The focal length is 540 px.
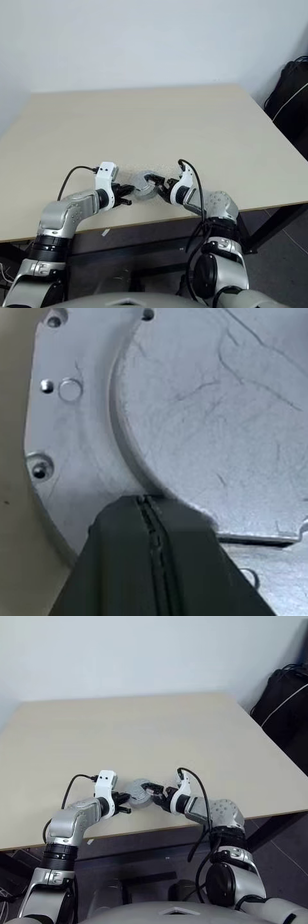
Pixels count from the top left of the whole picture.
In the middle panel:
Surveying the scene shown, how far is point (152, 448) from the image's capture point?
108 mm

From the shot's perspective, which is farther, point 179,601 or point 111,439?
point 111,439

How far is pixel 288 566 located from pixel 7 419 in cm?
7.4

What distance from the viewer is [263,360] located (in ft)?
0.391

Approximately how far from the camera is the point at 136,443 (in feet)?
0.355

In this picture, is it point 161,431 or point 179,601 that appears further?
point 161,431

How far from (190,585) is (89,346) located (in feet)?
0.225

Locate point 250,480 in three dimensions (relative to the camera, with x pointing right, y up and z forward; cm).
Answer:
(1.9, -0.4, 11.0)

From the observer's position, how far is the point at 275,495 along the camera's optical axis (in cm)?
11.1

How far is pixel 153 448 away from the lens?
0.108 metres

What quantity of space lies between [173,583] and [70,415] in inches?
2.17

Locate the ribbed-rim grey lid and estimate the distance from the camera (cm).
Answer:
[246,412], 11.4 cm

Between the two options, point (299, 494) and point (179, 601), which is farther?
point (299, 494)

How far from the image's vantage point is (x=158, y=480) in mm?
106

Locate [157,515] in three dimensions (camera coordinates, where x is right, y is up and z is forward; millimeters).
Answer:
(0, -9, 87)

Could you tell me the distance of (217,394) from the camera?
114 millimetres

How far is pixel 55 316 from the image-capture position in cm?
12.4
